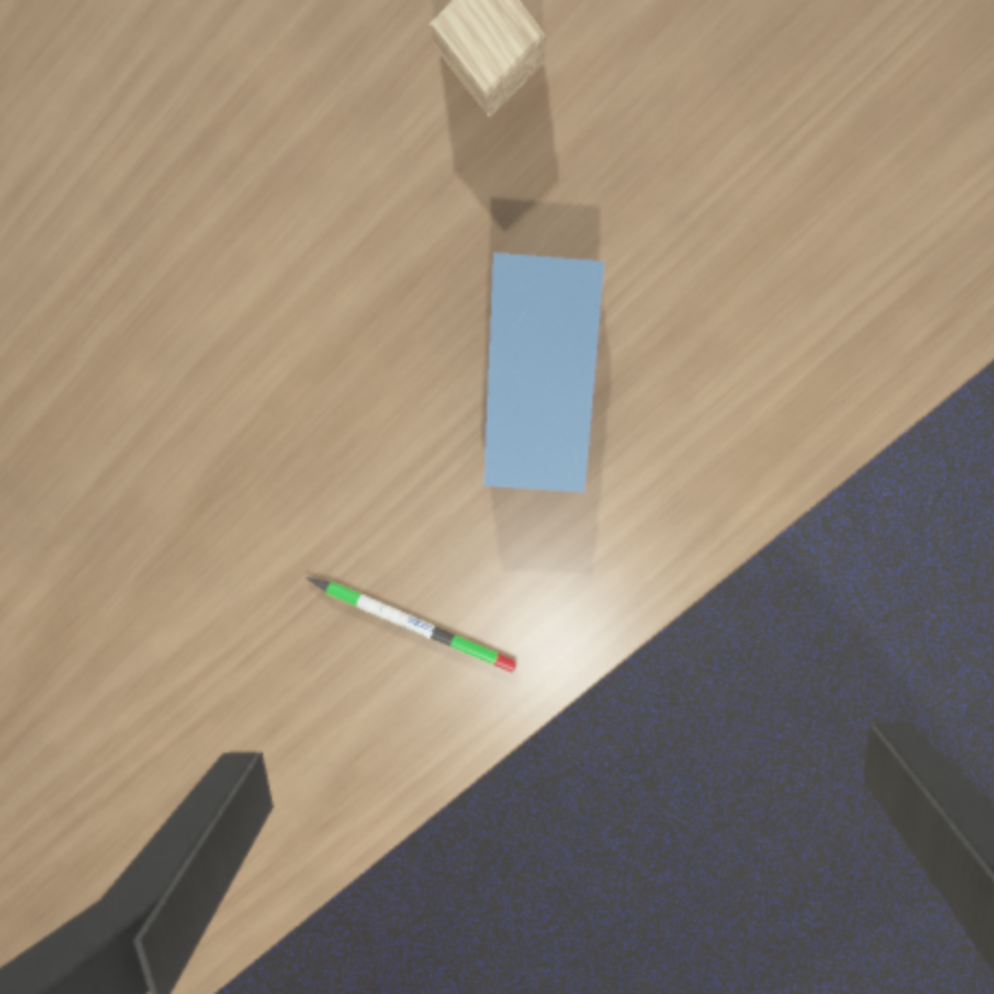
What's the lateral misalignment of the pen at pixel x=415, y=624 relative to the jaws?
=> Left: 8.4 centimeters.
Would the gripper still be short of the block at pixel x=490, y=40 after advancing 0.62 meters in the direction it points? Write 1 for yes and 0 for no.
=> 0
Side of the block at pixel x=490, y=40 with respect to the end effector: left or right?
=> Left.
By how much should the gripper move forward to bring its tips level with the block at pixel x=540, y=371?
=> 29.4 centimeters.
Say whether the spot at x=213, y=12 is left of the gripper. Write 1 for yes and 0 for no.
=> 1
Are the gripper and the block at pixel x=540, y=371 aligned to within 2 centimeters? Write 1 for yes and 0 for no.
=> 0
